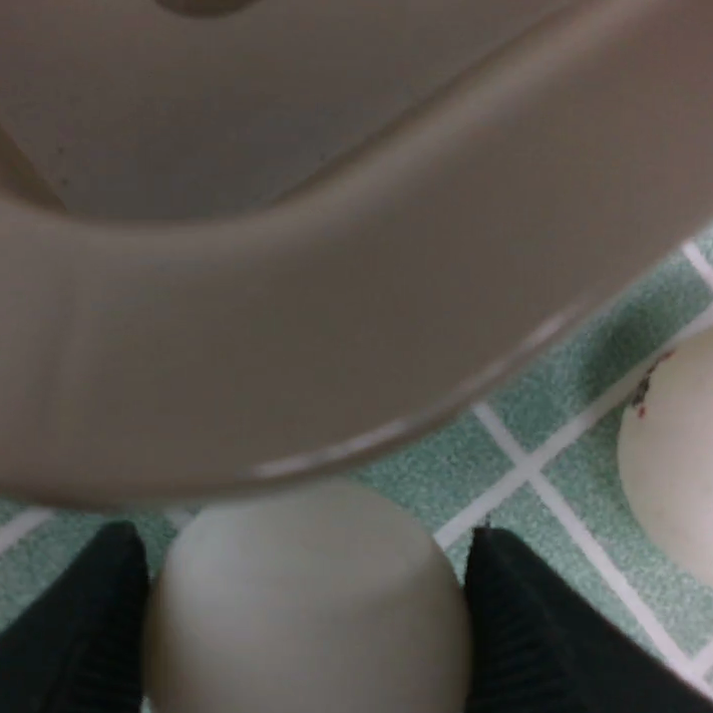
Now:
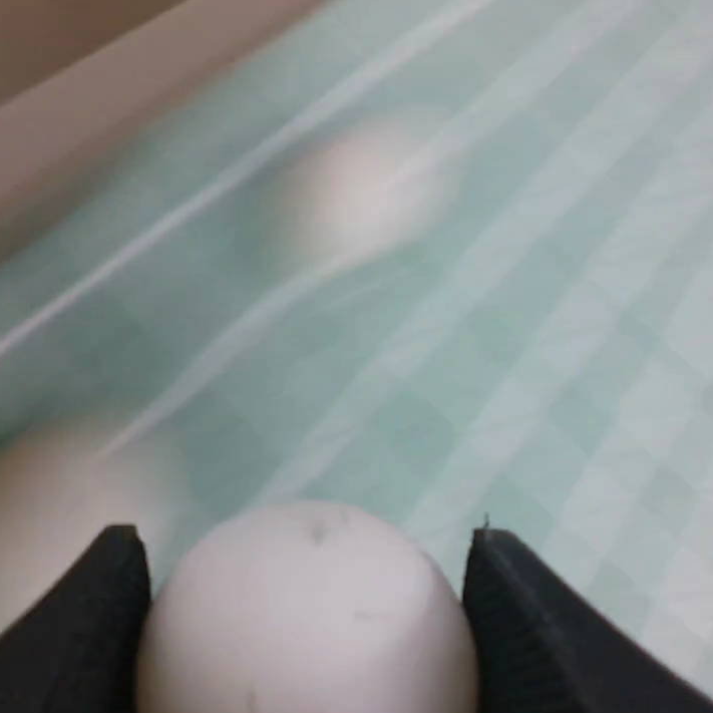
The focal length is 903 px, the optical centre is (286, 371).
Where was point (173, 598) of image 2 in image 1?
moved
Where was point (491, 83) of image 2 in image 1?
out of view
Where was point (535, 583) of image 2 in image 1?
on the gripper
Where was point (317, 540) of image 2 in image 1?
moved
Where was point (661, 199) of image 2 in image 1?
out of view
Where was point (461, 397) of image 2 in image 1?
out of view
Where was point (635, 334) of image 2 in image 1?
out of view
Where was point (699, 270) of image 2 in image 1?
out of view
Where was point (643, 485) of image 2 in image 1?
out of view
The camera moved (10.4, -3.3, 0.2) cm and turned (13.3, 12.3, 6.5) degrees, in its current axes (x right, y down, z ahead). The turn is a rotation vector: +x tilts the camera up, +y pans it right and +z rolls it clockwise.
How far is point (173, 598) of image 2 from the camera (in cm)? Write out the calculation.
Match in image 1: it moved, so can't triangulate
Depth by eye ≈ 10.1 cm
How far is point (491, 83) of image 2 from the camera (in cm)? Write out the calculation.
Match in image 1: out of view, so can't triangulate
Depth by eye ≈ 26.6 cm
